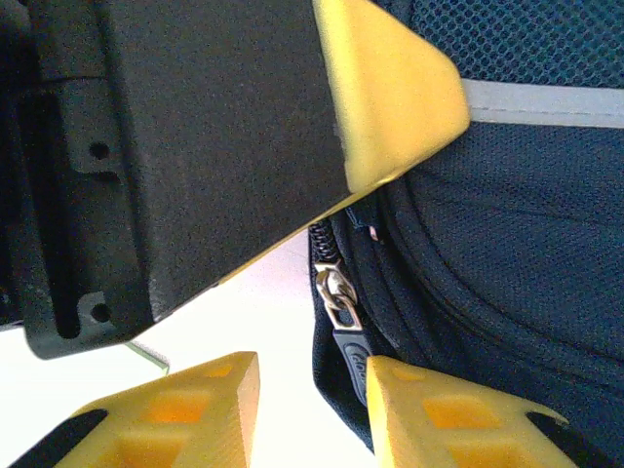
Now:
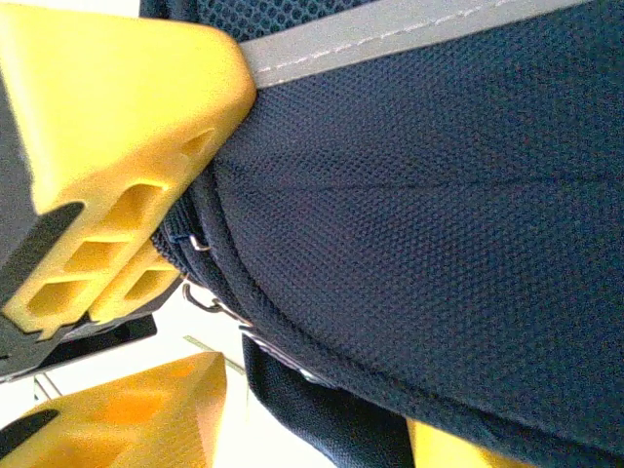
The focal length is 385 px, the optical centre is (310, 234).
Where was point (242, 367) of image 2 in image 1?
[161, 359]
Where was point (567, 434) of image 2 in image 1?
on the gripper
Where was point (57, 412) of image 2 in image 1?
on the gripper
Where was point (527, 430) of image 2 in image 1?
on the gripper
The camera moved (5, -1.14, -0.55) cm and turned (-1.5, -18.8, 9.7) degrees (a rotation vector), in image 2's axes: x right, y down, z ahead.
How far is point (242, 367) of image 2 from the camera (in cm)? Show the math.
Same point in image 1: (161, 359)
Lens distortion: small
With the camera's turn undone = (161, 359) rotated by (1.5, 18.8, -9.7) degrees = (315, 352)
Shift in x = 315 - 242 = 73 px
Pixels from centre = 315 - 310 = 5 px
Depth = (focal length * move right - pixels from centre * move ahead) / shift = (385 * 5 - 5 * (-0.55)) / 73 = (1925 - (-2.75)) / 73 = 1927.75 / 73 = 26.4 cm
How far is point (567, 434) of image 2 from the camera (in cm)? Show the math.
Same point in image 1: it moves with the camera, so can't triangulate
Estimated depth ~ 5.2 cm
